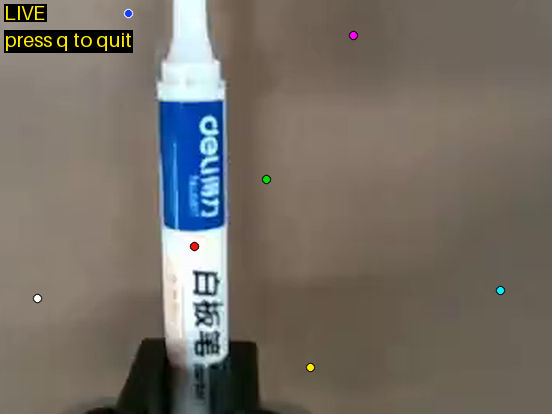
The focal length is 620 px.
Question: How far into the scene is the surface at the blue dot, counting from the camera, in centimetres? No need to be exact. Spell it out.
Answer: fourteen centimetres

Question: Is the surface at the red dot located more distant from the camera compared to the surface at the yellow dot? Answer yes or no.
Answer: no

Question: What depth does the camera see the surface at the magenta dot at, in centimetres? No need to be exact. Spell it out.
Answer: fifteen centimetres

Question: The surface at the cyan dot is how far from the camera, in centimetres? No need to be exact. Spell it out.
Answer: seventeen centimetres

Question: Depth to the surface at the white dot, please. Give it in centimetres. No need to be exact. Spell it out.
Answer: sixteen centimetres

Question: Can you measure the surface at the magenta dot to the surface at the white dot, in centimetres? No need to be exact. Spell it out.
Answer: eleven centimetres

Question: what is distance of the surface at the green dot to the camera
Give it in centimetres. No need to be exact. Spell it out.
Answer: sixteen centimetres

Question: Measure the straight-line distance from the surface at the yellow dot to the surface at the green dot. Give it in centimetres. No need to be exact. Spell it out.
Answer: six centimetres

